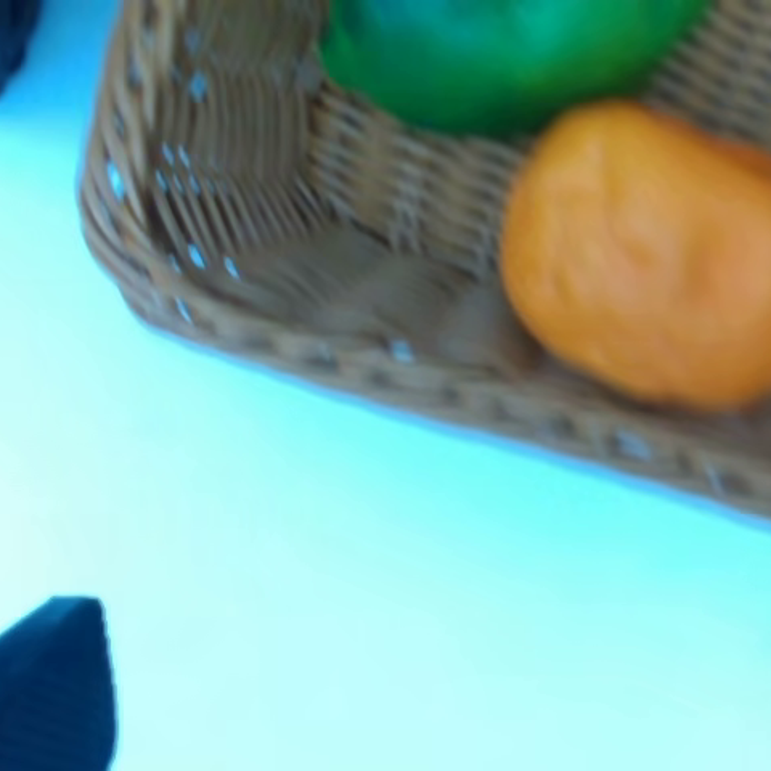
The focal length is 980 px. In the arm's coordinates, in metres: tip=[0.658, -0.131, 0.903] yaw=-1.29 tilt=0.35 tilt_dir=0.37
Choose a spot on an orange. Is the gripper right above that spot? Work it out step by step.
Orange: at (672, 248)
Spot straight below the gripper: (444, 468)
Error right in the image ≈ 0.044 m
Error up in the image ≈ 0.055 m
Image right, in the arm's axes = (cos(yaw), sin(yaw)) = (cos(-1.29), sin(-1.29)) = (0.277, -0.961)
Image up, in the arm's axes = (-sin(yaw), cos(yaw)) = (0.961, 0.277)
Move = error right * image right + error up * image up = 0.044 * (0.277, -0.961) + 0.055 * (0.961, 0.277) = (0.065, -0.027) m
Goal = tip + move = (0.658, -0.131) + (0.065, -0.027) = (0.723, -0.158) m
Length of the move = sqrt(0.065^2 + (-0.027)^2) = 0.070 m
Lined up (within 0.02 m)? 0.070 >= 0.02, so no
